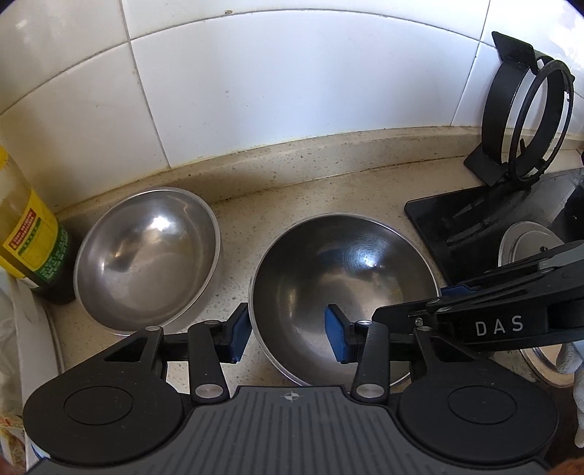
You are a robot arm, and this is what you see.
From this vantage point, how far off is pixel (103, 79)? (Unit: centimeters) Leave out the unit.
12.9
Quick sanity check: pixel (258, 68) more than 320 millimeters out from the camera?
No
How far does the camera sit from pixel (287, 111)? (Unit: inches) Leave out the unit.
8.2
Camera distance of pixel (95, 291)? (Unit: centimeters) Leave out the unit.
15.3
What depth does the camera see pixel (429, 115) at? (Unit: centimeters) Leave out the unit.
25.1
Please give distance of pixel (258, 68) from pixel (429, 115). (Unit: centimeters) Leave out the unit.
19.6
